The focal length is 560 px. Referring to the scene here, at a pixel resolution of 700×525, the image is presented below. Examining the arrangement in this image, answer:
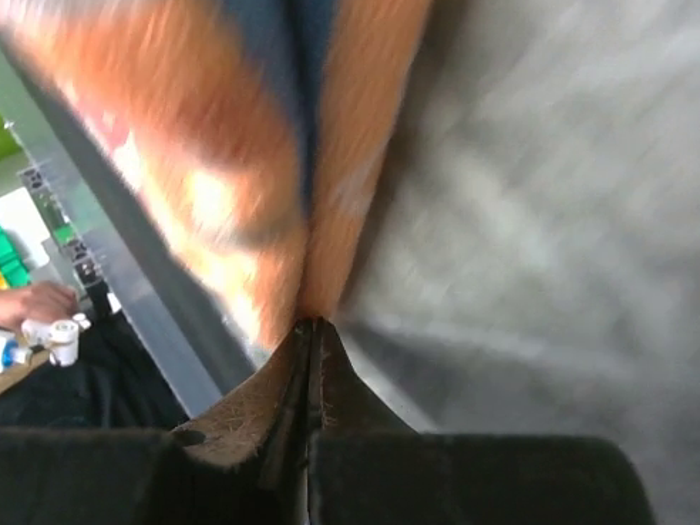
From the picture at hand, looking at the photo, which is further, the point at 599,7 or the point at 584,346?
the point at 584,346

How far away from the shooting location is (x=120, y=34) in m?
0.063

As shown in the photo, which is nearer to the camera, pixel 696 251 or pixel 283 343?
pixel 696 251

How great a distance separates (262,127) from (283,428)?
0.043 m

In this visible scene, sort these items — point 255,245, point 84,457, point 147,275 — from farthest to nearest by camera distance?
point 147,275 → point 255,245 → point 84,457

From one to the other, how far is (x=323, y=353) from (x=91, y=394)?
954mm

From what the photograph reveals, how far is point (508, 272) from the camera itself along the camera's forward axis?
0.289 ft

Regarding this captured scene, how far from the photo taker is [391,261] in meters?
0.115

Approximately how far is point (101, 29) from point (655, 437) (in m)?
0.090

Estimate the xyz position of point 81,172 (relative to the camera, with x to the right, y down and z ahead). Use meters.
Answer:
(-0.188, -0.063, 0.385)

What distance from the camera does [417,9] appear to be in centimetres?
7.0

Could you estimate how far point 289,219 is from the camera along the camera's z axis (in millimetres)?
99

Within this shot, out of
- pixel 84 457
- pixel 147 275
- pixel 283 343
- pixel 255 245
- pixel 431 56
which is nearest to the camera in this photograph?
pixel 84 457

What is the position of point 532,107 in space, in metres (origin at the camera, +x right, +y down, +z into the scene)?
(0.022, -0.019, 0.069)

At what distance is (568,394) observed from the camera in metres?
0.091

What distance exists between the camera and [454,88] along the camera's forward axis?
0.078 m

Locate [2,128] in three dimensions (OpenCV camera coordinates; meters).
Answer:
(-0.639, -0.246, 1.002)

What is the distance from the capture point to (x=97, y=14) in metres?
0.060

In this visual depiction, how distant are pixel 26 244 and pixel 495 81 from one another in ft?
7.418

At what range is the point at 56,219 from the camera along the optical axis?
2.754ft

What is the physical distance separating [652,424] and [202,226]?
7.7cm

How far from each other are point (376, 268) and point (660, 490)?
0.212 ft

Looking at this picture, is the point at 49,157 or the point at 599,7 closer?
the point at 599,7
